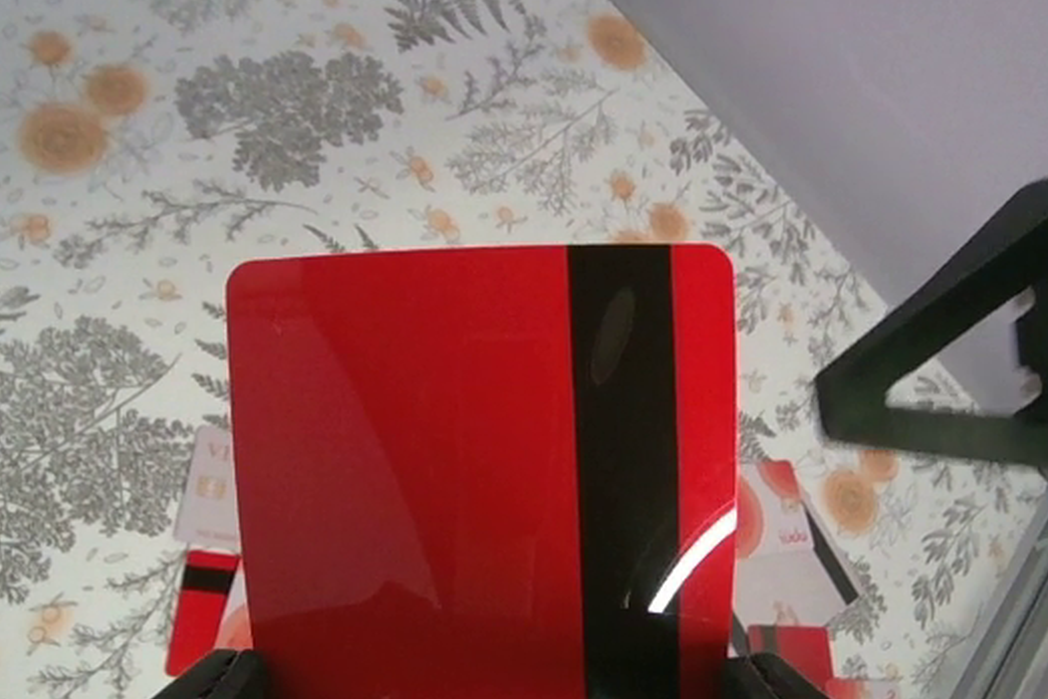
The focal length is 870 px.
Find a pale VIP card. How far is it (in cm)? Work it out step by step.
Pixel: (207, 521)
Edge pixels: (206, 426), (206, 547)
Apparent size = 547 - 426 = 121 px
True size ≈ 5.5 cm
Depth = focal length · true size / apparent size = 870 · 5.5 / 121 = 39.5 cm
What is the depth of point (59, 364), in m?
0.391
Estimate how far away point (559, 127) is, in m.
0.552
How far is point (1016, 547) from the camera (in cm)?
56.9
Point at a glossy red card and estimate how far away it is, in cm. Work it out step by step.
Pixel: (484, 394)
Edge pixels: (245, 562), (729, 555)
Apparent size = √((729 - 245)² + (562 - 555)²) = 484 px
True size ≈ 5.2 cm
Depth = focal length · true size / apparent size = 870 · 5.2 / 484 = 9.3 cm
